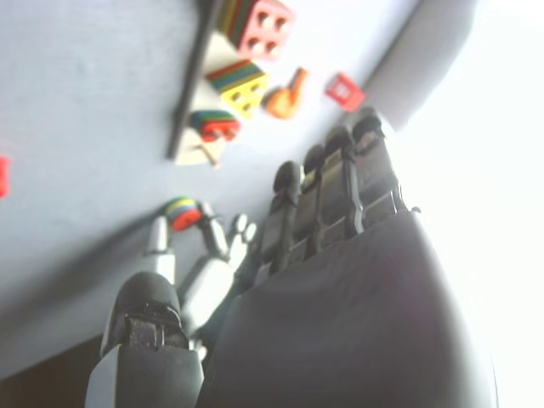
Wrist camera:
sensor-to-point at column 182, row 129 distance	30.4cm.
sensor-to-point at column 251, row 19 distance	21.6cm.
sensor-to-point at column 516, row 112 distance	44.5cm.
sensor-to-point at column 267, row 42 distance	24.1cm.
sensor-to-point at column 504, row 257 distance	54.5cm.
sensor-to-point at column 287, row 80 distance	35.5cm.
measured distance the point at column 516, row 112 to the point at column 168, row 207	58.0cm.
